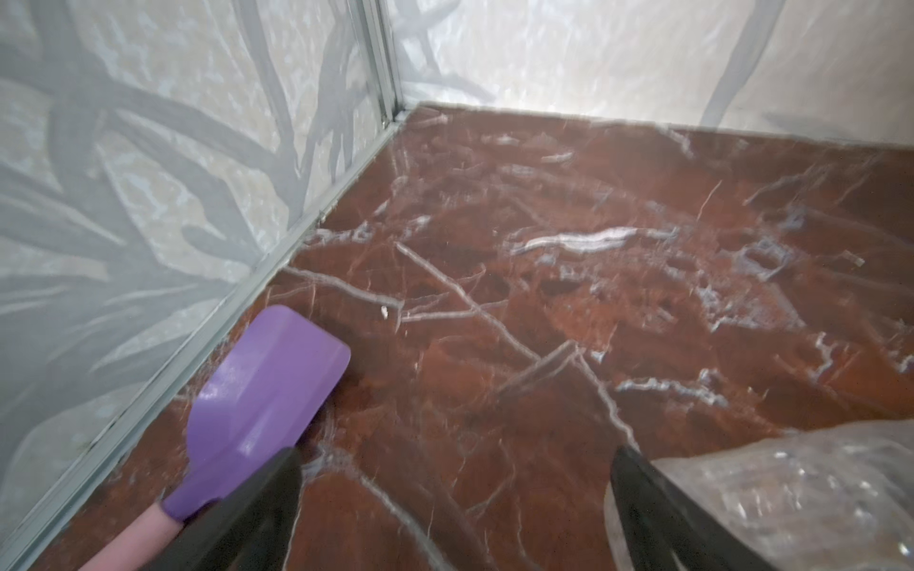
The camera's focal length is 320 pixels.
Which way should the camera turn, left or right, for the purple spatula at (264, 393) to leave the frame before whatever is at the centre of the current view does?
Right.

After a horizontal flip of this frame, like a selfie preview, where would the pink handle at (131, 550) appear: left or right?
Right.

